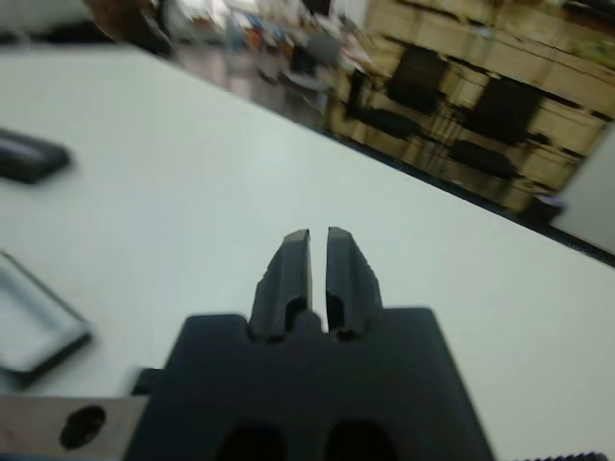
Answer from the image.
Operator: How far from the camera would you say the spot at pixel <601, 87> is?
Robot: Somewhere near 1.95 meters.
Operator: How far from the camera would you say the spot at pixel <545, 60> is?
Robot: Somewhere near 2.09 meters.
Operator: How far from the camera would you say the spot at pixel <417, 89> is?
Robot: Somewhere near 2.42 meters.
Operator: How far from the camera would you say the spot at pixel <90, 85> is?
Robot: Somewhere near 0.54 meters.
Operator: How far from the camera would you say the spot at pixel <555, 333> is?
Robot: Somewhere near 0.32 meters.
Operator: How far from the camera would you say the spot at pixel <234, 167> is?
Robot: Somewhere near 0.44 meters.
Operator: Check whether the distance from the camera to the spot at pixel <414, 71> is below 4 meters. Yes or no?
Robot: Yes.
